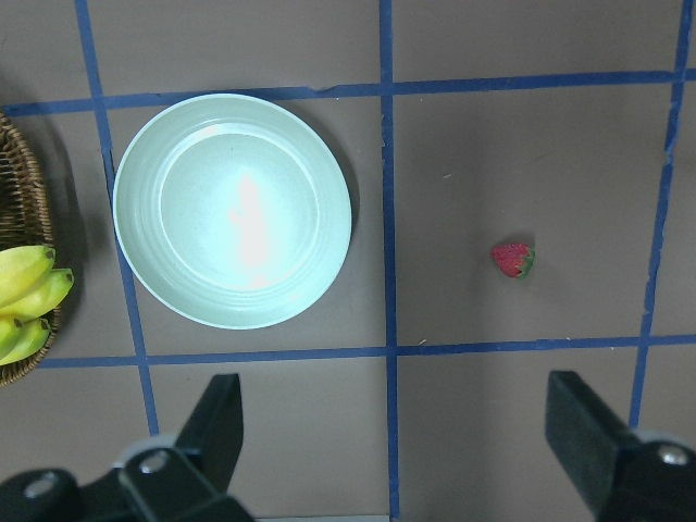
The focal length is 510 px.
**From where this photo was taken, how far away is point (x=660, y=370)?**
48.9 centimetres.

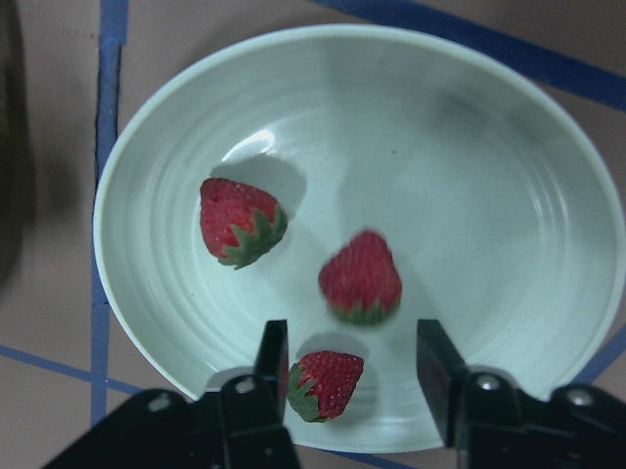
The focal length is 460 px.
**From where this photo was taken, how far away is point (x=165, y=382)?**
26.4 centimetres.

